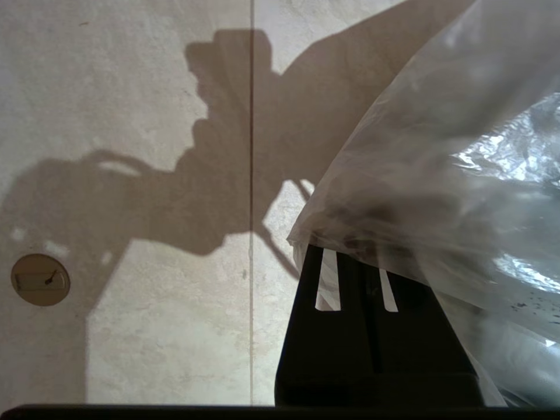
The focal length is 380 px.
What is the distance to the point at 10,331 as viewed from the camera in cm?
44.2

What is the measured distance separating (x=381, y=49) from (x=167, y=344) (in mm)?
388

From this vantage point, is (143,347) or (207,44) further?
(143,347)

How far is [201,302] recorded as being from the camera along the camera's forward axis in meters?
0.42

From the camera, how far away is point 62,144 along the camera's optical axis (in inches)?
15.45

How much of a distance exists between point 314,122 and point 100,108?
0.682 ft

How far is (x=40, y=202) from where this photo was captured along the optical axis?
407 mm

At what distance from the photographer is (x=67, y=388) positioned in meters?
0.46

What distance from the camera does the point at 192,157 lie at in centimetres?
39.0

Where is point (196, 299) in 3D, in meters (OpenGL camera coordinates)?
(-0.091, -0.098, -0.424)

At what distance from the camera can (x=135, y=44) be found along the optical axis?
368 mm

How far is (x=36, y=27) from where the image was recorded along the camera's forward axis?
36.4cm

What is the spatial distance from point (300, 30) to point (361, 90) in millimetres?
81

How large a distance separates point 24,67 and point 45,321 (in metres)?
0.26

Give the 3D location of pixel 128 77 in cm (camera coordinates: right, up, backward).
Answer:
(-14.5, 12.6, -37.6)

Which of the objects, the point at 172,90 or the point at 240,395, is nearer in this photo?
the point at 172,90

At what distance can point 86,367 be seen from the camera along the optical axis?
17.66 inches

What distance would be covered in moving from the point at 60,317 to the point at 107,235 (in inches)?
4.42

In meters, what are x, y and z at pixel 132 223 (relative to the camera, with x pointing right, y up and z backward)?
(-0.153, -0.014, -0.408)

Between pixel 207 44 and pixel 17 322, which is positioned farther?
pixel 17 322

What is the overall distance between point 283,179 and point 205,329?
19.2 centimetres
